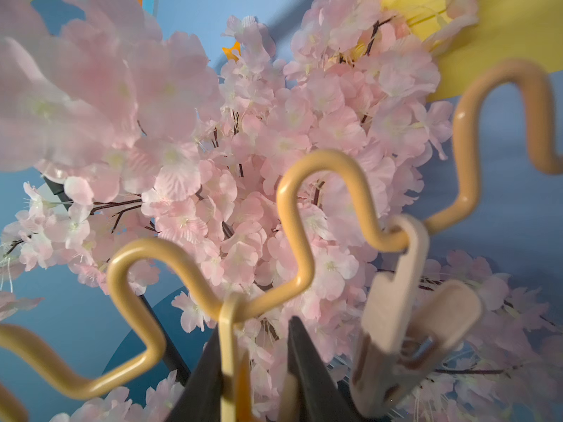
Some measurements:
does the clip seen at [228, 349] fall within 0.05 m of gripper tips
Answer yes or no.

Yes

